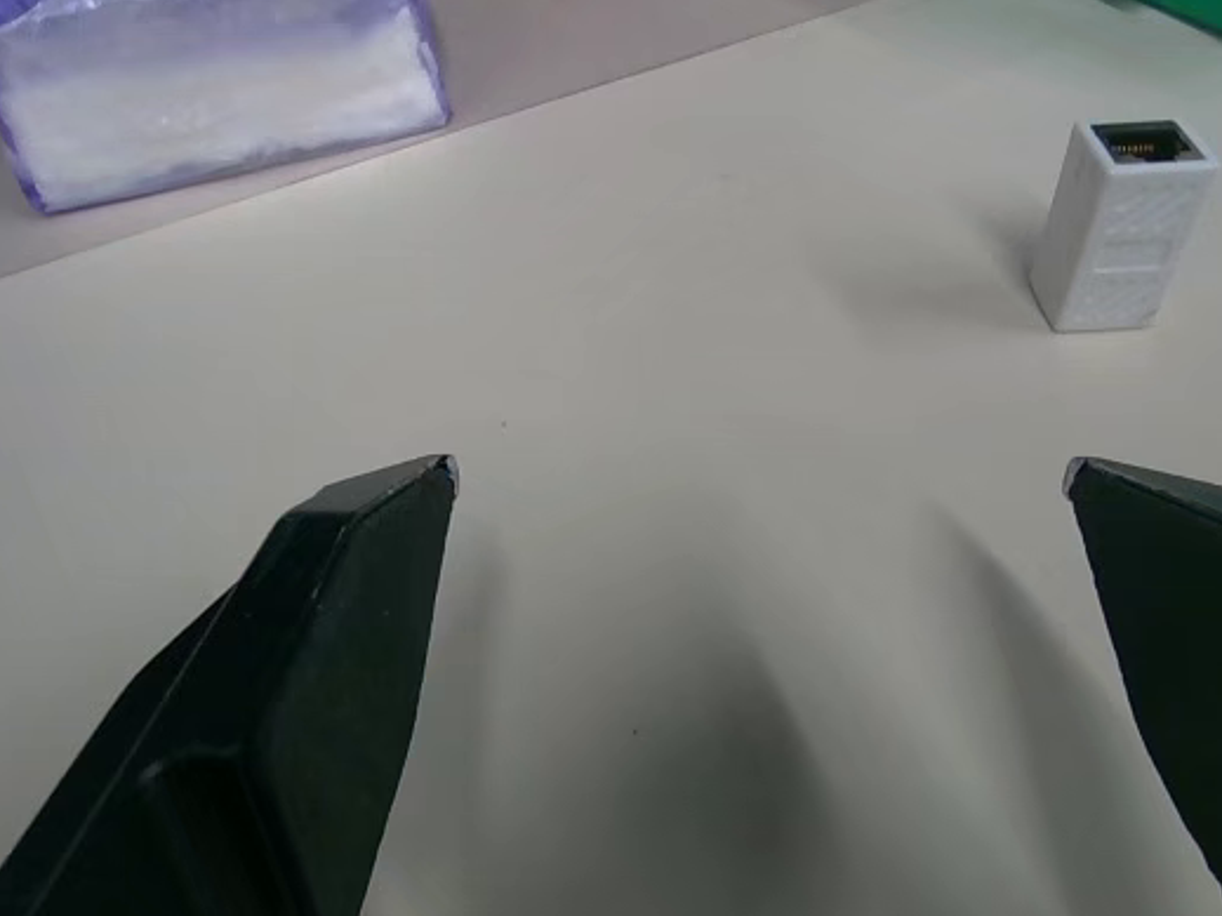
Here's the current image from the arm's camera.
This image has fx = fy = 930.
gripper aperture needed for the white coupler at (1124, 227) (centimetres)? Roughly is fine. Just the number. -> 2
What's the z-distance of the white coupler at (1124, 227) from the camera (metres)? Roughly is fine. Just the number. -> 0.16
